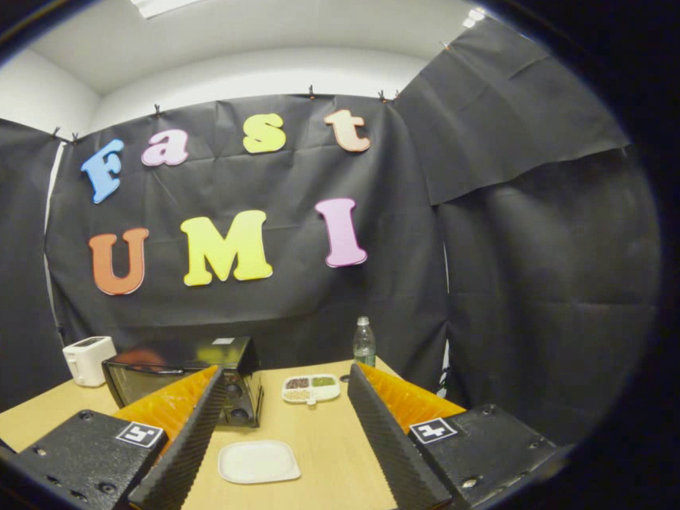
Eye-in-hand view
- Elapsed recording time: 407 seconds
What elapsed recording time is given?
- 407 seconds
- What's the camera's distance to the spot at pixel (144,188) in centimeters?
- 84.2 centimeters
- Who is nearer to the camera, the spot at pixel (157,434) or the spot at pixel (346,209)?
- the spot at pixel (157,434)
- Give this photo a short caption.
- Gripper over a table, colorful letters behind
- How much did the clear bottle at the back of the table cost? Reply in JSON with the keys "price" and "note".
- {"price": null, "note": "The photo doesn't show what the bottle cost."}
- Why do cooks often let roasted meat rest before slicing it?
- Resting helps the meat keep more of its juices when it is cut.
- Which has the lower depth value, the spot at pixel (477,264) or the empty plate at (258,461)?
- the empty plate at (258,461)
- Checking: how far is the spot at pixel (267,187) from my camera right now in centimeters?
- 100.9 centimeters
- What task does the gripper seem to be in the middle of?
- Probably a tabletop food-handling task
